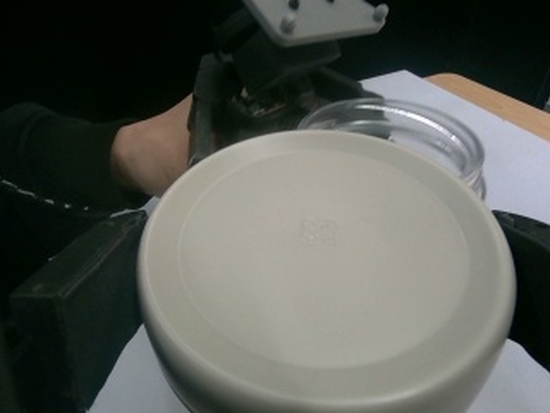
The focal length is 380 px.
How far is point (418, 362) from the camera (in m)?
0.060
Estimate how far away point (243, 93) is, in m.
0.177
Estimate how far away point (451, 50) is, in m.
1.214
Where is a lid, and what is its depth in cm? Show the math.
Pixel: (322, 276)
Edge pixels: (138, 271), (514, 271)
Size in pixels = 514 - 138 = 376 px
Real size ≈ 7.3 cm
Depth = focal length × real size / size in pixels = 380 × 7.3 / 376 = 7.4 cm
